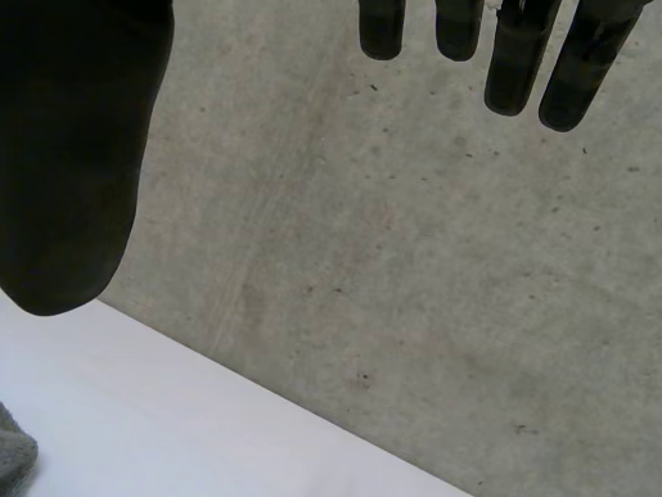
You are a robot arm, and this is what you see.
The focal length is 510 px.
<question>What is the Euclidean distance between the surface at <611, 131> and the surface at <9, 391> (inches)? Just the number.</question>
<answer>27.8</answer>
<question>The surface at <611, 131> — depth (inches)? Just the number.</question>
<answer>22.1</answer>
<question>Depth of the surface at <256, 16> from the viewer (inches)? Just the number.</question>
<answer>26.3</answer>
